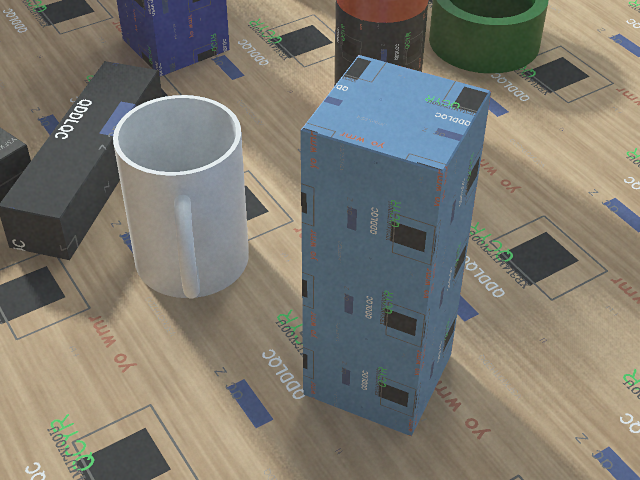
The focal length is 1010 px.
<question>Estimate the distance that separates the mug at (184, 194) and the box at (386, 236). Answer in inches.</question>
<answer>6.5</answer>
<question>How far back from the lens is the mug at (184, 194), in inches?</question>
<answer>24.2</answer>
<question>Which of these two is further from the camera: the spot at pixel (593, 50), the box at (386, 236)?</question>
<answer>spot at pixel (593, 50)</answer>
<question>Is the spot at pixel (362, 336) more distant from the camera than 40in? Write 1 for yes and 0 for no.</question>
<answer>0</answer>
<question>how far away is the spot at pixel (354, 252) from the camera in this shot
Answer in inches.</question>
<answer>20.3</answer>
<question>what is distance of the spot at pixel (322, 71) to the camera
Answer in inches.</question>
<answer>34.0</answer>
